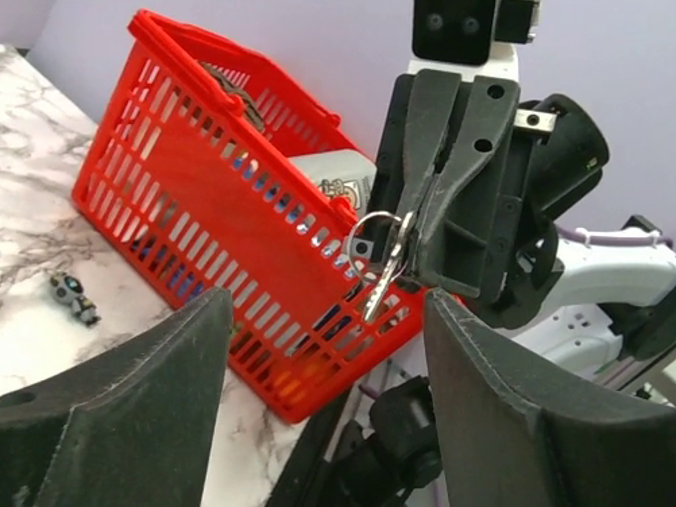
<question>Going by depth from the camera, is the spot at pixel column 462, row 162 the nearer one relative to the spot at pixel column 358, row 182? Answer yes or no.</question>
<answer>yes</answer>
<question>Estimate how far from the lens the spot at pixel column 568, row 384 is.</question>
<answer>8.2 centimeters</answer>
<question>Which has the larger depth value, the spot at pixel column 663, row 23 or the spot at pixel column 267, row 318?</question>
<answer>the spot at pixel column 663, row 23</answer>
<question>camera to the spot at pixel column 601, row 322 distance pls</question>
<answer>52.1 centimeters</answer>
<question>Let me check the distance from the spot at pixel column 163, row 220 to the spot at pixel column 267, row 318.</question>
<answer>15.8 centimeters</answer>
